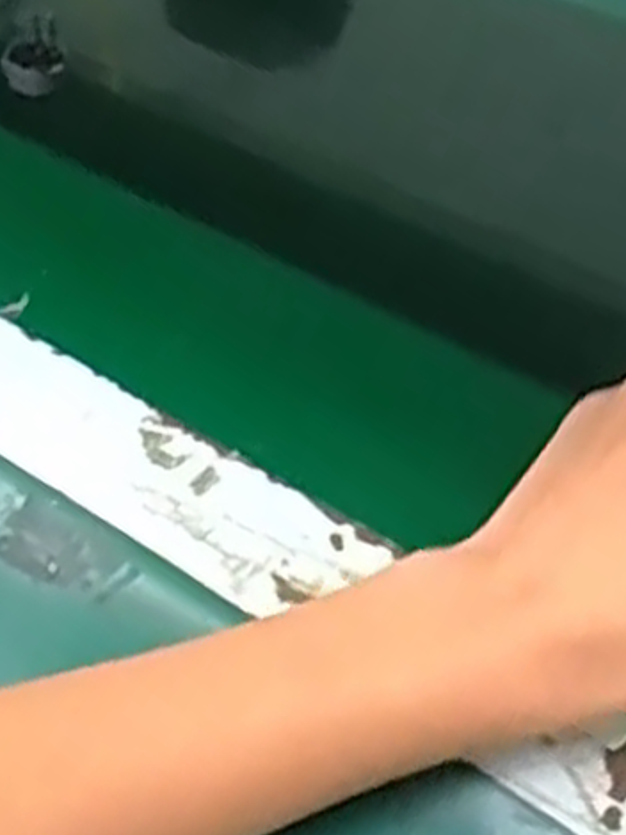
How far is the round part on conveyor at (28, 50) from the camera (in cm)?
56.8
